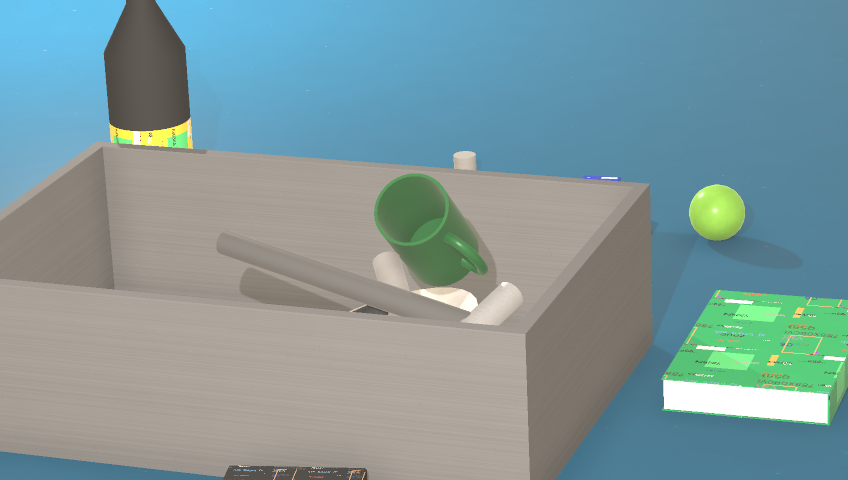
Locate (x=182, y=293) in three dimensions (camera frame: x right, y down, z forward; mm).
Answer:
(-254, 56, 3110)

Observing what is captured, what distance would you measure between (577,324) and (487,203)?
289mm

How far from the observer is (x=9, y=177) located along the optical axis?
352.7cm

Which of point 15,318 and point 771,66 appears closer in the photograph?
point 15,318

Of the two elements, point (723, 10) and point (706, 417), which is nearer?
point (706, 417)

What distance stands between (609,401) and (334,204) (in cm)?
37.9

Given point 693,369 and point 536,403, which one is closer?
point 536,403

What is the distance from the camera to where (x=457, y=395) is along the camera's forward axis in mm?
2592

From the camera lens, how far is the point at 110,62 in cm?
316.1

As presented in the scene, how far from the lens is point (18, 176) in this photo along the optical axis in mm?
3529

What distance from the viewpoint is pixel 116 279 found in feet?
10.274

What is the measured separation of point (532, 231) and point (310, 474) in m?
0.435

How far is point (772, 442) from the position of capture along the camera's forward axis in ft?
8.941

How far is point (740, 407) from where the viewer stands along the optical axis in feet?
9.120

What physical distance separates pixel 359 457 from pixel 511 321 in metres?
0.388

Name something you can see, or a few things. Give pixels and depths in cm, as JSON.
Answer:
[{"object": "book", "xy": [763, 359], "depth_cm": 282.6}, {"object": "mug", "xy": [427, 230], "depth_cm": 285.7}]

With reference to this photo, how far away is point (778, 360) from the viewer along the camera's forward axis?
2.822 meters

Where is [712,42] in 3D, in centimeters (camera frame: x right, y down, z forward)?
(38.3, -26.2, 392.6)
